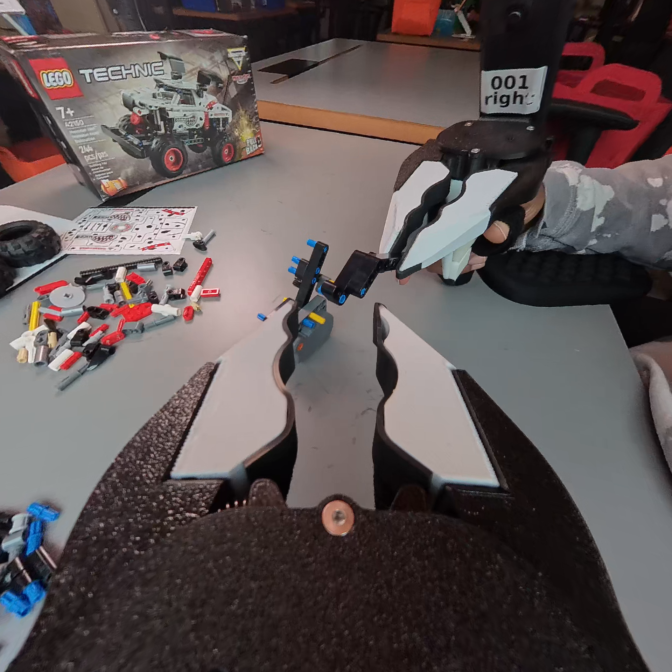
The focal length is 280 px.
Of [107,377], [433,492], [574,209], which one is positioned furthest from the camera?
[574,209]

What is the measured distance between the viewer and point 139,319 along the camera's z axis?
25.0 cm

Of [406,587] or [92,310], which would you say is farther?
[92,310]

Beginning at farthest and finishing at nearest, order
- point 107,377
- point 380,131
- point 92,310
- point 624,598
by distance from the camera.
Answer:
point 380,131, point 92,310, point 107,377, point 624,598

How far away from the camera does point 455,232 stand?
163 mm

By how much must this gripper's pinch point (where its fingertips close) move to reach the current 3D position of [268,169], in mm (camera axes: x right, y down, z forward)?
(-110, -256, 306)

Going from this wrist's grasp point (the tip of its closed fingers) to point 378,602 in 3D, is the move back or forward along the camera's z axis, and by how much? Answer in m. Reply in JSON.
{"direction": "back", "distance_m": 0.111}

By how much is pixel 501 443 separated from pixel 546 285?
272 millimetres

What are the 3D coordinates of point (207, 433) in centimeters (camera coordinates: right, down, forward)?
(-3.3, 2.5, 7.1)

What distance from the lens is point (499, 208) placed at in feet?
0.546

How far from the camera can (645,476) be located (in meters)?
0.185

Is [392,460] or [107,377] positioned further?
[107,377]

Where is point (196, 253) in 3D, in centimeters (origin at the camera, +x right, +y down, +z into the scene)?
(-15.6, -9.1, 31.4)

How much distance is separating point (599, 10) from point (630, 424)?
19.340 feet

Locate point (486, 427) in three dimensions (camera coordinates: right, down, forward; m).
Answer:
(0.039, 0.024, 0.074)

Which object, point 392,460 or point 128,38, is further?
point 128,38

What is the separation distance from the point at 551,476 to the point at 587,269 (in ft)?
1.077

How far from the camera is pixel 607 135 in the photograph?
2.324 ft

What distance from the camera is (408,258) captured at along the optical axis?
0.161 meters

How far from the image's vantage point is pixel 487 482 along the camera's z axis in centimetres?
6.2

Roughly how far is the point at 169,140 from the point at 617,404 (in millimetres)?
569

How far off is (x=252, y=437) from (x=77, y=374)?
0.728 ft

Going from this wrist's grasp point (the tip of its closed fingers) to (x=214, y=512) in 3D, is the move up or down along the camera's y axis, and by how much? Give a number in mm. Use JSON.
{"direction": "down", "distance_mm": 50}

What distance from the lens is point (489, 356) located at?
0.795ft

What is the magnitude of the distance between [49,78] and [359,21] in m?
3.627

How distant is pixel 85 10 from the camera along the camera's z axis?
275.1 centimetres

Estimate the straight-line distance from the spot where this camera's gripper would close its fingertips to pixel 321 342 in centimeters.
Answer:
8.8
